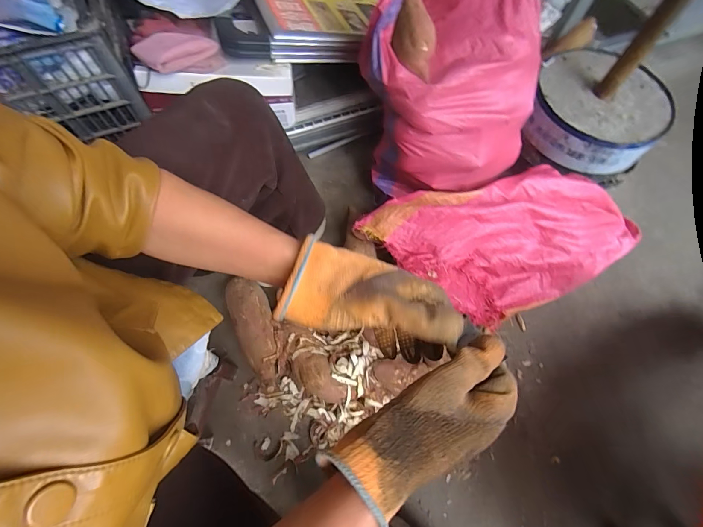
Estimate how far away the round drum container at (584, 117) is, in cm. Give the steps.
Opposite edges: (527, 120), (675, 119)
Actual size ≈ 38.7 cm
Size in the image = √((675 - 527)² + (120 - 119)²) = 148 px
Focal length ≈ 340 px
Depth = focal length × actual size / size in the image = 340 × 38.7 / 148 = 88.9 cm
